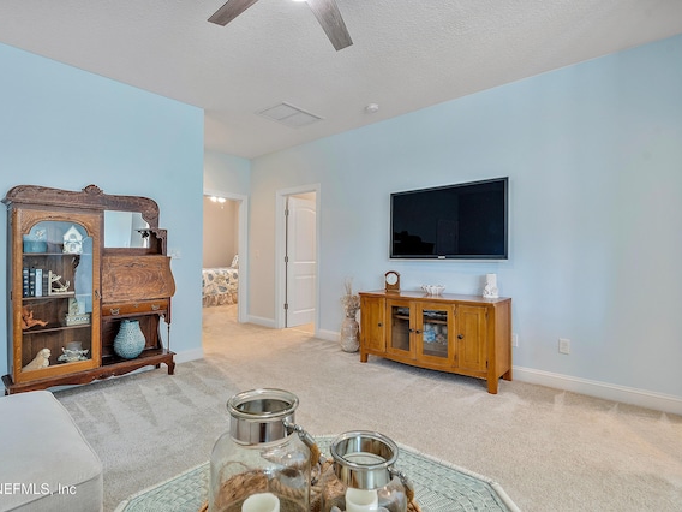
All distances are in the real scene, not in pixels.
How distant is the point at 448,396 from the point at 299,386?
1186mm

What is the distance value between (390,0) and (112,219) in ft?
9.12

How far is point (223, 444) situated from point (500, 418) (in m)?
2.25

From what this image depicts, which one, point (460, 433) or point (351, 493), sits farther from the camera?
point (460, 433)

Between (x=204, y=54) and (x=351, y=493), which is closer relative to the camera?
(x=351, y=493)

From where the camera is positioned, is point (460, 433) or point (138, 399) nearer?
point (460, 433)

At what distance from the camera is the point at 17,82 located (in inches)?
108

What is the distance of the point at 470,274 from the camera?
3.51m

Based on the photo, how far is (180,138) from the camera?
367cm

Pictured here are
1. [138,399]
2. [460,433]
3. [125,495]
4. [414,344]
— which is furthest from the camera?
[414,344]

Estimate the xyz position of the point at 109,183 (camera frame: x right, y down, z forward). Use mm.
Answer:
(-2064, -648, 3188)

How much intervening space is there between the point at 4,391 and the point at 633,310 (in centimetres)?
468

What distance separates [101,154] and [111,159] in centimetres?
8

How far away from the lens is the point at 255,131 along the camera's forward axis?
4461 millimetres

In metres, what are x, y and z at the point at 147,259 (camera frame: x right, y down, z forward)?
(-1.70, 0.03, 3.14)

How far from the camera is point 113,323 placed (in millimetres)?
3210

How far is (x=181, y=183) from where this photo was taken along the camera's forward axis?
3.69 meters

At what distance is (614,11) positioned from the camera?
92.2 inches

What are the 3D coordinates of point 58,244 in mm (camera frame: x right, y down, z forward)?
(-2221, -90, 2792)

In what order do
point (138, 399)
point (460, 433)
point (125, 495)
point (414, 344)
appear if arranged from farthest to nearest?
point (414, 344) → point (138, 399) → point (460, 433) → point (125, 495)

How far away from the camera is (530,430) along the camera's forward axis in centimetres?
228

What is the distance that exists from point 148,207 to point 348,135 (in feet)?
8.09

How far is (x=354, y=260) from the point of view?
445cm
